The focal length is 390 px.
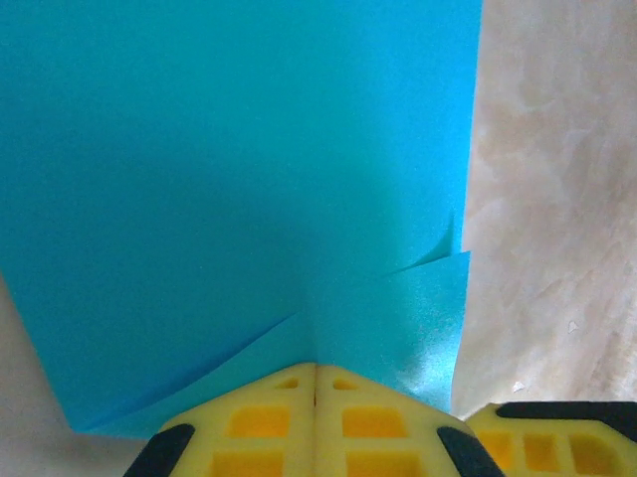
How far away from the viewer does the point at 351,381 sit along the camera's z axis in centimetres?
8.0

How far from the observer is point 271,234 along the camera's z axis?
0.079 meters

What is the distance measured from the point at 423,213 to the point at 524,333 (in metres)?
0.097

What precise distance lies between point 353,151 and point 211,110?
3.2 cm

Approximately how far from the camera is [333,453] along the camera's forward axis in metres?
0.056

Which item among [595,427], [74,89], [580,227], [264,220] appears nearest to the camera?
[74,89]

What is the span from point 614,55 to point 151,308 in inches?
7.31

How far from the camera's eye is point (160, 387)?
7.4 centimetres

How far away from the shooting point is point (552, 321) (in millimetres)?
181

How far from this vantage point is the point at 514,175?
0.127 m

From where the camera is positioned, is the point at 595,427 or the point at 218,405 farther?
the point at 595,427

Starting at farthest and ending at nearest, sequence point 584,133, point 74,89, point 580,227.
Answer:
1. point 580,227
2. point 584,133
3. point 74,89

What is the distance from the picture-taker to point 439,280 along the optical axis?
117 mm

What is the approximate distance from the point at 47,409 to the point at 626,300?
30.9 cm

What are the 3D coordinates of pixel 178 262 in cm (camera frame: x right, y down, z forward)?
(-2.4, 0.4, 6.9)

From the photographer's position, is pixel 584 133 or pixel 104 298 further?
pixel 584 133

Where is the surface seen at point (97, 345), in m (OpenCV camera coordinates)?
(-0.036, 0.017, 0.065)

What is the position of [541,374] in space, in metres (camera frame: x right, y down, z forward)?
(0.113, 0.065, 0.191)

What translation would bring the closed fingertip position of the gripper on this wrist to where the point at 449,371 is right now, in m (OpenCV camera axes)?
(0.045, 0.009, 0.037)

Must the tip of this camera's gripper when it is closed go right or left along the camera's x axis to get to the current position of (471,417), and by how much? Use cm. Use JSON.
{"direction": "right", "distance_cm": 4.8}

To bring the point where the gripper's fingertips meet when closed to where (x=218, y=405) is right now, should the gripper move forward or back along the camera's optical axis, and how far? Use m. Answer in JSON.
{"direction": "back", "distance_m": 0.024}

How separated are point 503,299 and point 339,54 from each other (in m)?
0.111

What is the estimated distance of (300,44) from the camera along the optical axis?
7.1 cm

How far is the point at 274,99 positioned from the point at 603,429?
0.387 ft

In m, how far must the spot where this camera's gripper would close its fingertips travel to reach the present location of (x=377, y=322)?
0.023

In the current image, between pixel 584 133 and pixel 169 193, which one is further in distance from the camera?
pixel 584 133

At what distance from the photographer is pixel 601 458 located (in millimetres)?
101
